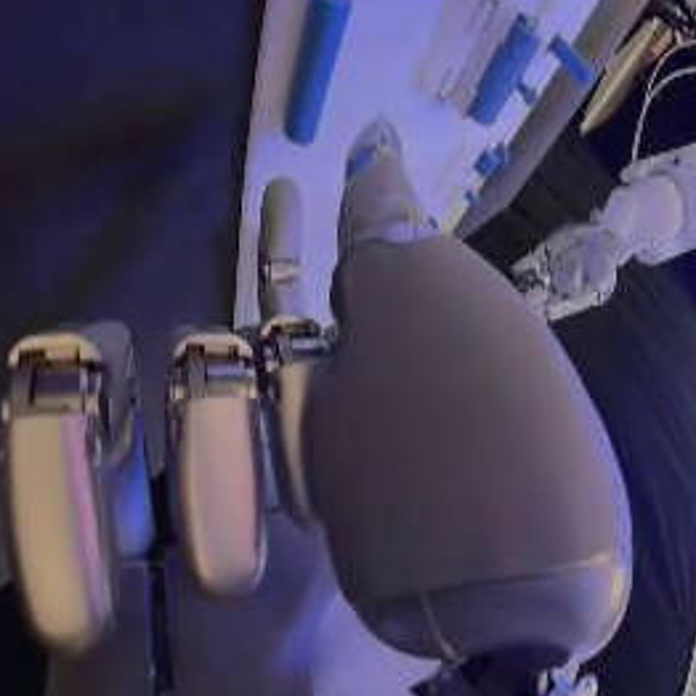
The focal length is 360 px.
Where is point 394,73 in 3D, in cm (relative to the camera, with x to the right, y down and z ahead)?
(2.5, -11.3, 16.1)

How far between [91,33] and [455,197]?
389 millimetres

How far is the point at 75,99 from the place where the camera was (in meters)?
0.077

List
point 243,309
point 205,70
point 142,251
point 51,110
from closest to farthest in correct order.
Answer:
point 51,110 → point 205,70 → point 142,251 → point 243,309

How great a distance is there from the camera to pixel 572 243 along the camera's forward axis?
43.9 cm

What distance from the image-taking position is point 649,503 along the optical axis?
2.979 feet

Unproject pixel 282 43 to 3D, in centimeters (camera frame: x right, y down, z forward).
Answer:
(-2.4, -8.9, 11.1)

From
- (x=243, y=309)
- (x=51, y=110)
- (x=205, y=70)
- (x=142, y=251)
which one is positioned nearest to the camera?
(x=51, y=110)

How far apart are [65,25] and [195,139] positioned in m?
0.063

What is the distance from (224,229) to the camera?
173mm

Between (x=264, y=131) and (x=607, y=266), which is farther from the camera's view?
(x=607, y=266)

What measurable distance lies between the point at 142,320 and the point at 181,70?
0.115m

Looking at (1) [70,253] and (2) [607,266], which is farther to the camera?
(2) [607,266]

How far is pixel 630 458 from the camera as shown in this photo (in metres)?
0.968

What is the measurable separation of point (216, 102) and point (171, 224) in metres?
0.051

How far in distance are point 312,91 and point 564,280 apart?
463 mm

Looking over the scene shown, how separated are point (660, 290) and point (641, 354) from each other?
0.571 metres

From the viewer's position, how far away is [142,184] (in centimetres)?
11.8

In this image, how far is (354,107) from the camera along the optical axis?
0.537 feet

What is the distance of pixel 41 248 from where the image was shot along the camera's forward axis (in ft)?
0.337

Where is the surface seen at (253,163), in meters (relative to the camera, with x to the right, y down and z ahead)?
(-0.043, -0.066, 0.149)

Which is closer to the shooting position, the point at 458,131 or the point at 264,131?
the point at 264,131

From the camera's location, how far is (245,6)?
94 millimetres
